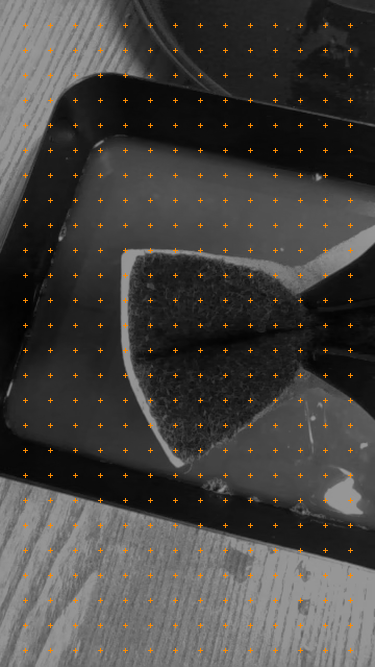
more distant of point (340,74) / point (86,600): Point (340,74)
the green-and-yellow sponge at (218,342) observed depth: 0.082 m
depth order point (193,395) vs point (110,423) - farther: Point (110,423)
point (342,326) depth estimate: 0.078 m
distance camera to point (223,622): 0.148 m
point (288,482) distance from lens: 0.156 m
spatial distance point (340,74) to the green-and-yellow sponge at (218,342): 0.221 m
